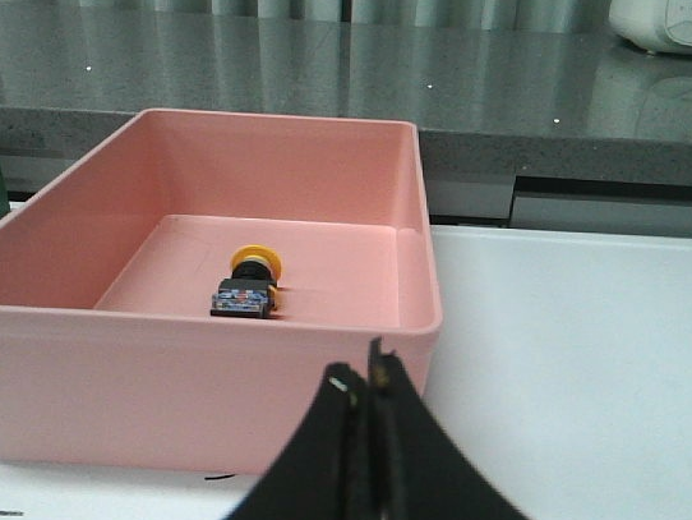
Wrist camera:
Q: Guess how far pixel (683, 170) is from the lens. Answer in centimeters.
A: 55.8 centimeters
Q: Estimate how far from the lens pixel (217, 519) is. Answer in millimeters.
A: 310 millimeters
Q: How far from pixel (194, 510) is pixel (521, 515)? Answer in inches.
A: 11.0 inches
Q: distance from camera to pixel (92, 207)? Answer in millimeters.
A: 447 millimeters
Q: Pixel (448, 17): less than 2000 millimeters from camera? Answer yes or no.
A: yes
